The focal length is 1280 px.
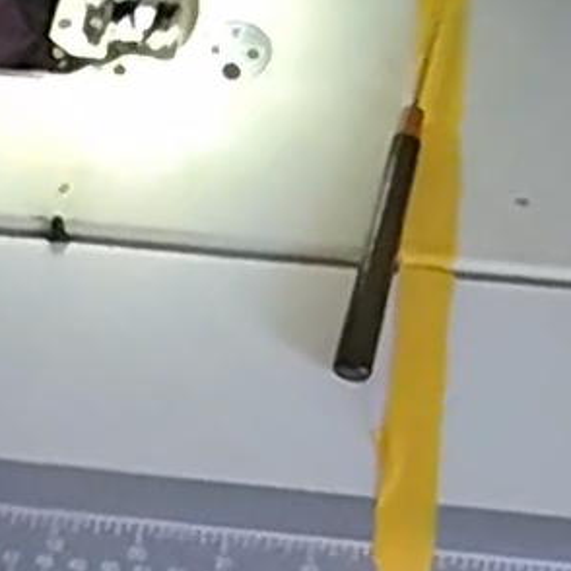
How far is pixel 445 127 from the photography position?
1.389 feet

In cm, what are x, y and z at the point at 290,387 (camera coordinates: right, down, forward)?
(0.1, 3.1, 38.6)

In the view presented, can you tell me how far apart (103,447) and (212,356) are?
0.142 ft

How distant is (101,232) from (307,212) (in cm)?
6.7

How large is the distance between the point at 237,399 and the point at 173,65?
0.124 m

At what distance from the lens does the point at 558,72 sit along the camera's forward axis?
43.4 centimetres

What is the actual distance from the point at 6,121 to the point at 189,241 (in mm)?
78

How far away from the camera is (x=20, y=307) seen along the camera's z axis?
401 mm

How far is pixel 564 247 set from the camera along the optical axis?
0.407 m

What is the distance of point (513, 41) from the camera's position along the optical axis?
439mm

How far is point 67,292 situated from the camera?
404mm

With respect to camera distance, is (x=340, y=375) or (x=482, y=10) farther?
(x=482, y=10)

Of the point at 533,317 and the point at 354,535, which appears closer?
the point at 354,535

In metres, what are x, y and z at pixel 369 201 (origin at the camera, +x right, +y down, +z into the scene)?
(0.027, -0.027, 0.409)

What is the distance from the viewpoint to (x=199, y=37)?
44.1 centimetres

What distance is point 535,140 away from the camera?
42.4cm

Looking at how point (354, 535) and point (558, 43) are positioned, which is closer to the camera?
point (354, 535)

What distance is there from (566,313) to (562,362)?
0.016 meters

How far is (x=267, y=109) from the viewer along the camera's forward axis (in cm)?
43.1

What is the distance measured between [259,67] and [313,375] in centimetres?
11.6

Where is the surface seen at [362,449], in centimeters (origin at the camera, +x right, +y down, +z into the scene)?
(2.3, 4.9, 37.9)
